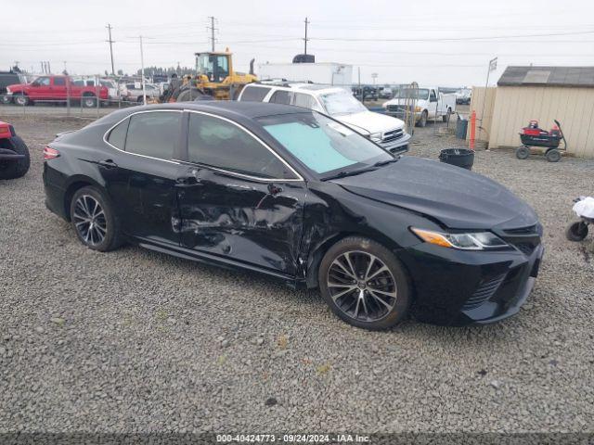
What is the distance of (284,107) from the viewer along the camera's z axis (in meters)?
4.70

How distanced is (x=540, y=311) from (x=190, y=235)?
297cm

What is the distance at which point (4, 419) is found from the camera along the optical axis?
106 inches

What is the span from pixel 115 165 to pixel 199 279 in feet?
4.45

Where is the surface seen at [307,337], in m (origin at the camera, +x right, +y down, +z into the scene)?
(0.08, 0.84, 3.51)

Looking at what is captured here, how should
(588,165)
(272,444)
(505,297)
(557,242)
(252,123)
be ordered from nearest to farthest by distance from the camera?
(272,444), (505,297), (252,123), (557,242), (588,165)

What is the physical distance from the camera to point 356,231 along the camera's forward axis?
11.2ft

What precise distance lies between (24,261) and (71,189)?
851 mm

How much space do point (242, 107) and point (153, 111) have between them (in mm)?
876

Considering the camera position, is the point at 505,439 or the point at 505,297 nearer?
the point at 505,439

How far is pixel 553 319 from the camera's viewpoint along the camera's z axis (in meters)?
3.78

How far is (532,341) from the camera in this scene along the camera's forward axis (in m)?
3.48

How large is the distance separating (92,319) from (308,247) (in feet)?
5.76

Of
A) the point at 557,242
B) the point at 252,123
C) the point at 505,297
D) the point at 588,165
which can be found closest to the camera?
the point at 505,297

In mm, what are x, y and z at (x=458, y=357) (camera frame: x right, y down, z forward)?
(1091, 915, 3285)

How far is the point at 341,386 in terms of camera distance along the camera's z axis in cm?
299

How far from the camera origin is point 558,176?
9.98 m

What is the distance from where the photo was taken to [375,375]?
10.1ft

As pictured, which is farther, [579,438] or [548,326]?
[548,326]

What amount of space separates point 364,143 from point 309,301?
5.60 feet

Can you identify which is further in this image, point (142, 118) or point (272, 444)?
point (142, 118)

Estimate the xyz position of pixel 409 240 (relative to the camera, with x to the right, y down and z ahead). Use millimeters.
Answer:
(755, 121, 3246)

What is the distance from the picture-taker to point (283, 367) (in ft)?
10.4
